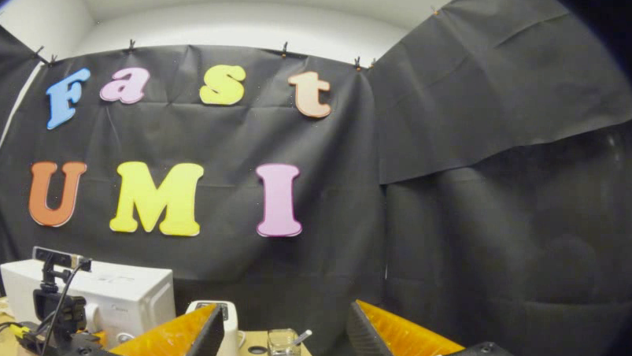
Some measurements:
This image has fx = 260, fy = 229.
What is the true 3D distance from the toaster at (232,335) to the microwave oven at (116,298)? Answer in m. 0.26
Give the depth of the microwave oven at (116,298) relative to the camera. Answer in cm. 29
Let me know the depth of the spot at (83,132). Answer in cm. 70
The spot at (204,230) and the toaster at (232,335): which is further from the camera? spot at (204,230)
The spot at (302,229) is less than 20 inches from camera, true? No.
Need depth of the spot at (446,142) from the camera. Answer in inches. 29
